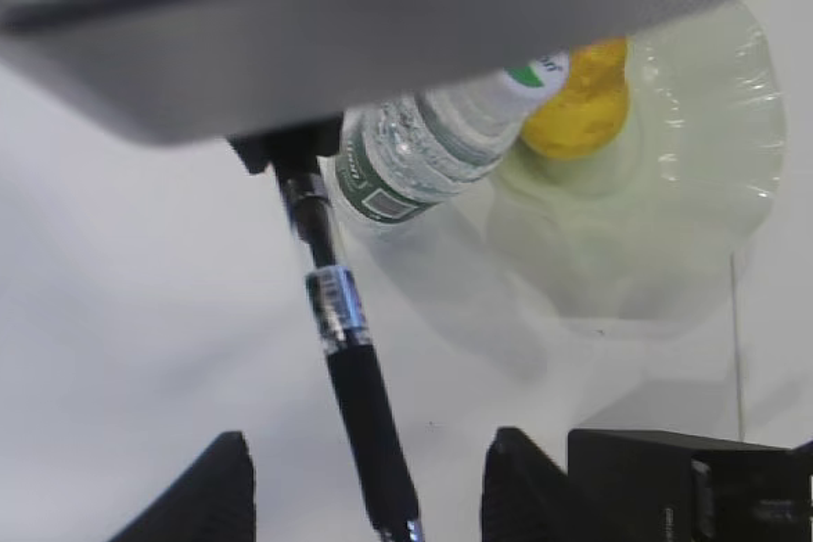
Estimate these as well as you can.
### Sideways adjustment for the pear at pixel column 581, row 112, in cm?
12.5 cm right

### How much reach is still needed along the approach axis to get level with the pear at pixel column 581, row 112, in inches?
11.3 in

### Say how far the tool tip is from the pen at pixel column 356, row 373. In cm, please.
4.4 cm

